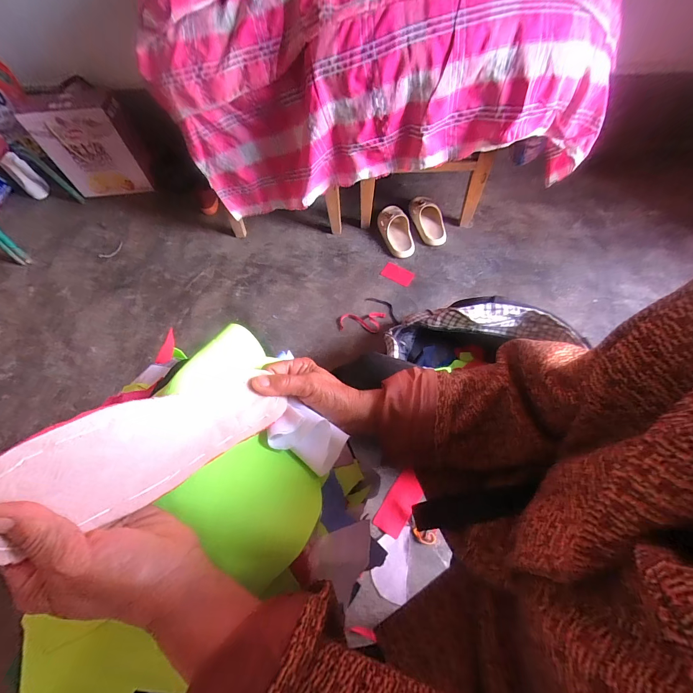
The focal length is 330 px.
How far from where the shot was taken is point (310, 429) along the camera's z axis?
1.021ft

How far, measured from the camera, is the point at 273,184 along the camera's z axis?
37.41 inches

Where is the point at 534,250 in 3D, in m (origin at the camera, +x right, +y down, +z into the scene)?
(0.619, -0.314, 1.082)

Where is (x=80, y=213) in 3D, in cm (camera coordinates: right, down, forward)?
(-101.7, -50.9, 125.8)

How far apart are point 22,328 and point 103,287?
25.5cm

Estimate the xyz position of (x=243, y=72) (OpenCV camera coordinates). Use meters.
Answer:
(-0.229, -0.611, 0.735)

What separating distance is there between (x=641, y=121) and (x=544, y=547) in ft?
5.21

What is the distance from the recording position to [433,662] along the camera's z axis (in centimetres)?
33.2

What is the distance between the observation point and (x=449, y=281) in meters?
1.05

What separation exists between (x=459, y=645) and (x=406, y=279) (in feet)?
2.92

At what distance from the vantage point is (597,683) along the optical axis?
0.15 m

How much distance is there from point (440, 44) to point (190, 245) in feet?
3.01

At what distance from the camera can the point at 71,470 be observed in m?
0.21

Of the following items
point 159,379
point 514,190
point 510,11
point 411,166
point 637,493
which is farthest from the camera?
point 514,190

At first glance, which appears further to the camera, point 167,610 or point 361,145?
point 361,145

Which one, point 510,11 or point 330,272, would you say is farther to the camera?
point 330,272

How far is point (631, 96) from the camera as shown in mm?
1081

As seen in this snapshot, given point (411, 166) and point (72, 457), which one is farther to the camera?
point (411, 166)

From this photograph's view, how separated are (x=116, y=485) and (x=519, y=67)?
36.30 inches

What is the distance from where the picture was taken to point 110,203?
4.241 feet

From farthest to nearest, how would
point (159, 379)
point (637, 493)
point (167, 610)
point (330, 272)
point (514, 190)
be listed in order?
point (514, 190)
point (330, 272)
point (159, 379)
point (167, 610)
point (637, 493)

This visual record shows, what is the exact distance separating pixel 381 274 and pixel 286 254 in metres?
0.33

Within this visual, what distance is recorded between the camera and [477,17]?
61.1 centimetres
